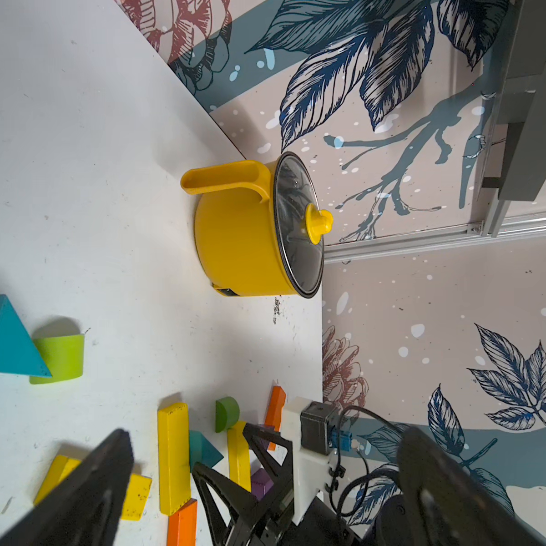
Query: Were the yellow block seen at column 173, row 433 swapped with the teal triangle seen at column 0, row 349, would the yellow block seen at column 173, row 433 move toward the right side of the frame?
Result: No.
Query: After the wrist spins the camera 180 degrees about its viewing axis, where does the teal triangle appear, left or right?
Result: Right.
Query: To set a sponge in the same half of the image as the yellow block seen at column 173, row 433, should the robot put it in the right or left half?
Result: Left.
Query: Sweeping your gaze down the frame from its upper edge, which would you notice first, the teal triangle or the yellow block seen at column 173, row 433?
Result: The teal triangle.
